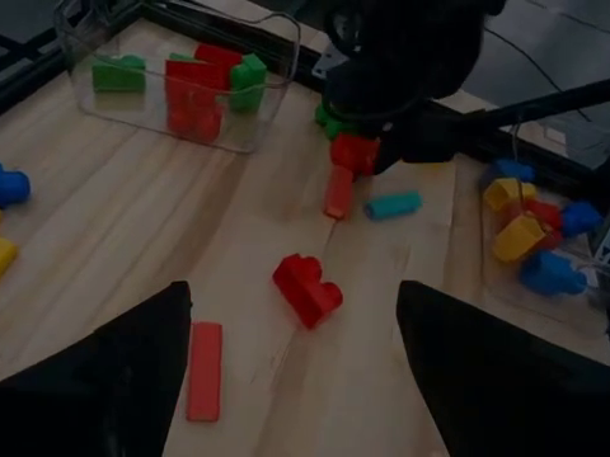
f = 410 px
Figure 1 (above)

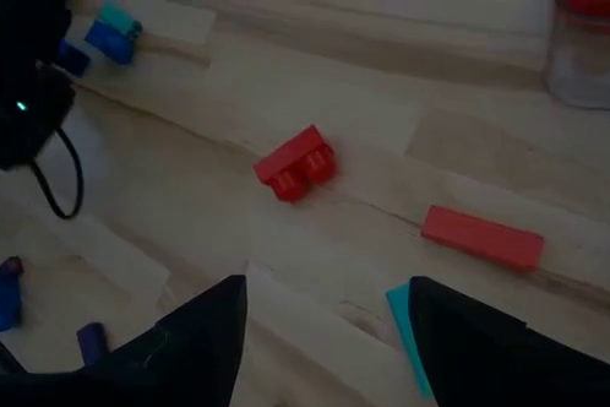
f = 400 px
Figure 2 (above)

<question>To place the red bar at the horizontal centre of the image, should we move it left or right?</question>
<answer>left</answer>
